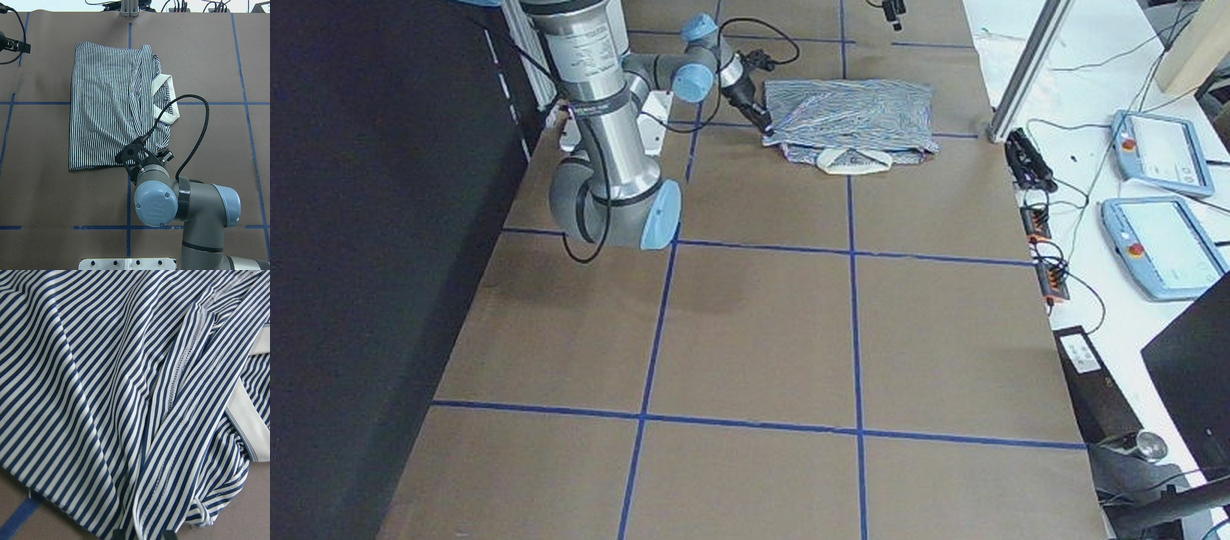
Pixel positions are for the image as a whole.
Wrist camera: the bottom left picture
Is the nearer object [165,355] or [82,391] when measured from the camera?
[82,391]

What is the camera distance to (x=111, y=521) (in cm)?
17.5

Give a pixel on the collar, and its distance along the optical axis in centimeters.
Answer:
(255,430), 24.8 centimeters

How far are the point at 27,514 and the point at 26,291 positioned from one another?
17.1 centimetres

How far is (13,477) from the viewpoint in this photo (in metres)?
0.17

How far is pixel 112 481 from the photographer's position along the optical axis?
18.0 centimetres

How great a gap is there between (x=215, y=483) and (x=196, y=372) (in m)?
0.10

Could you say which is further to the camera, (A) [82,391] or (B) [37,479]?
(A) [82,391]

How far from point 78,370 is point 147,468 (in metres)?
0.09

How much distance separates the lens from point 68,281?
9.21 inches

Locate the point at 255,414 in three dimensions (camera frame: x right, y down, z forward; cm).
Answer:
(11.7, 0.9, 25.8)

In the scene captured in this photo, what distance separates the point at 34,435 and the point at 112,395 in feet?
0.22

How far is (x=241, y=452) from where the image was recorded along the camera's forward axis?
241mm

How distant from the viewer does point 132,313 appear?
0.25m

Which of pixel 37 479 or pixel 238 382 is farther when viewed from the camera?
pixel 238 382

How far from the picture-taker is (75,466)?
6.97 inches

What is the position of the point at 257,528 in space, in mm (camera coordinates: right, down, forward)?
(105, 107, 228)

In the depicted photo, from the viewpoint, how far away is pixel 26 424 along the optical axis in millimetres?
176
